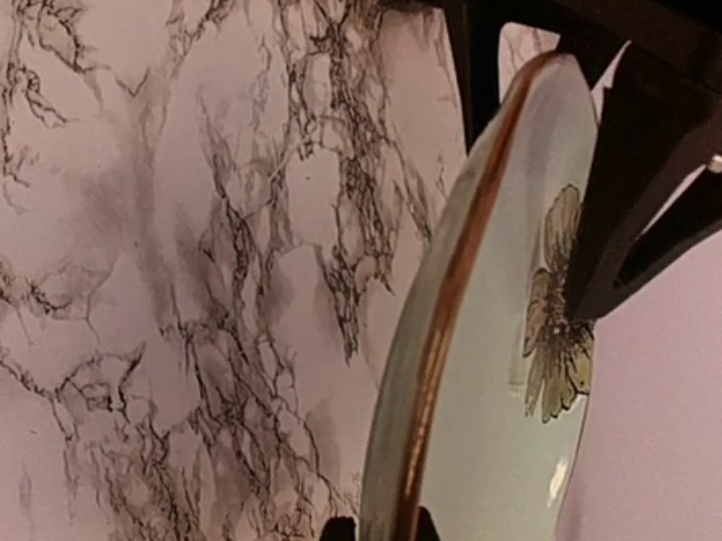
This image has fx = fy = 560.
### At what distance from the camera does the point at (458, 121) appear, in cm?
That's 42.1 cm.

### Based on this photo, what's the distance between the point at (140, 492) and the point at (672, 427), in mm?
Approximately 519 mm.

